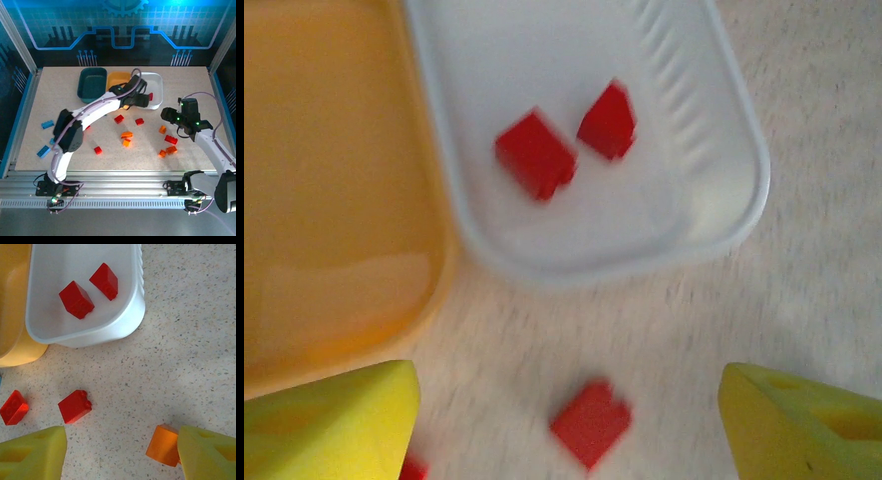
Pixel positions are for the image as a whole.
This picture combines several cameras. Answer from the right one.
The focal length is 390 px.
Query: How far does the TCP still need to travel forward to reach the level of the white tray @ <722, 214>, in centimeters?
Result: It's 13.5 cm.
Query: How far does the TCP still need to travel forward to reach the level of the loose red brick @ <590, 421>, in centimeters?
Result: It's 7.7 cm.
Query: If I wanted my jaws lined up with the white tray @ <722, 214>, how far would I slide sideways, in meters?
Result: That's 0.086 m to the right.
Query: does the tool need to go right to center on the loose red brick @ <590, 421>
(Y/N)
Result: Y
